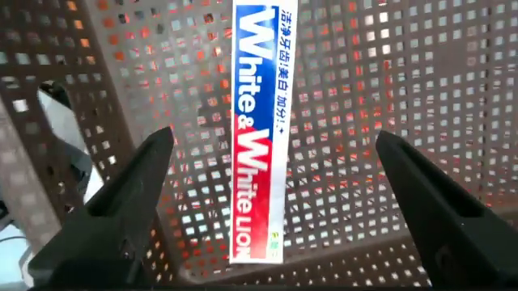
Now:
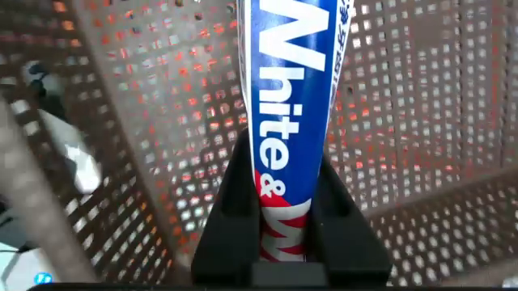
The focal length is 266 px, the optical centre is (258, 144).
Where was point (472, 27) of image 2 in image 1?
[501, 55]
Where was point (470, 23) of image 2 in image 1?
[499, 50]
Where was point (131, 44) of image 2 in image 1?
[140, 44]
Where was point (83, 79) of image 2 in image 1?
[90, 79]
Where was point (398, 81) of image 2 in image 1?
[413, 106]
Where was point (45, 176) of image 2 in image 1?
[38, 179]
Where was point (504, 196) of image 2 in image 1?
out of view
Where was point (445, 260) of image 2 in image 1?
out of view
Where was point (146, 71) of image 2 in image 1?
[153, 74]
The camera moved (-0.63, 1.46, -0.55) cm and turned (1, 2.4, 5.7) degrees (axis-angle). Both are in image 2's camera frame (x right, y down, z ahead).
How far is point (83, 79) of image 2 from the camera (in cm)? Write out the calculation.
In image 1: (90, 79)
Lens distortion: small
With the camera's turn undone = (90, 79) rotated by (-1, -2.4, -5.7) degrees = (69, 100)
Parallax in y = 100 - 79 = 21 px
Pixels from centre = 100 - 144 = -44 px
Depth = (focal length · move down - pixels from centre · move ahead) / parallax = (266 · 1.46 - (-44) · (-0.55)) / 21 = (388.36 - 24.2) / 21 = 364.16 / 21 = 17.3 cm
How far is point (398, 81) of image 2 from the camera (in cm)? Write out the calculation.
In image 1: (413, 106)
Lens distortion: small
With the camera's turn undone = (413, 106) rotated by (-1, -2.4, -5.7) degrees = (394, 97)
Parallax in y = 97 - 81 = 16 px
Pixels from centre = 97 - 144 = -47 px
Depth = (focal length · move down - pixels from centre · move ahead) / parallax = (266 · 1.46 - (-47) · (-0.55)) / 16 = (388.36 - 25.85) / 16 = 362.51 / 16 = 22.7 cm
